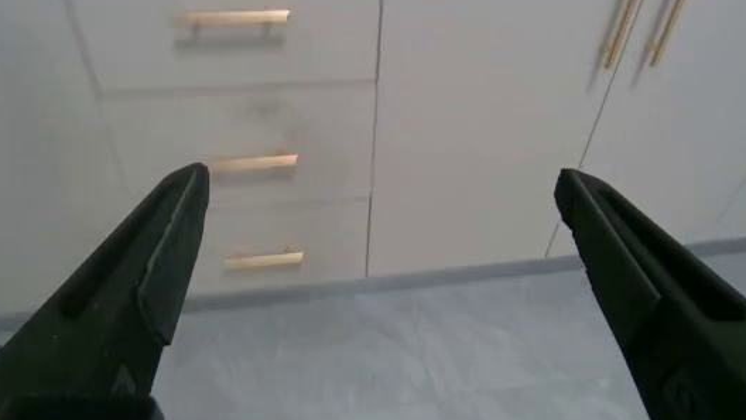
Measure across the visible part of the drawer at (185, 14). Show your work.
True size ≈ 37.4 cm
Edge pixels: (77, 15), (378, 14)
Size in the image = sqrt((378 - 77)^2 + (15 - 14)^2) = 301 px
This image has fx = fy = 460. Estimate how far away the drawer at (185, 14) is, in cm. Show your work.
Distance = focal length * true size / size in the image = 460 * 37.4 / 301 = 57.2 cm
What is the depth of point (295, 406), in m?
0.828
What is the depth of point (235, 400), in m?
0.833
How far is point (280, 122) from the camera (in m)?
0.688
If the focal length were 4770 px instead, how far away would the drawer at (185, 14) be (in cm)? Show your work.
Distance = focal length * true size / size in the image = 4770 * 37.4 / 301 = 592.7 cm
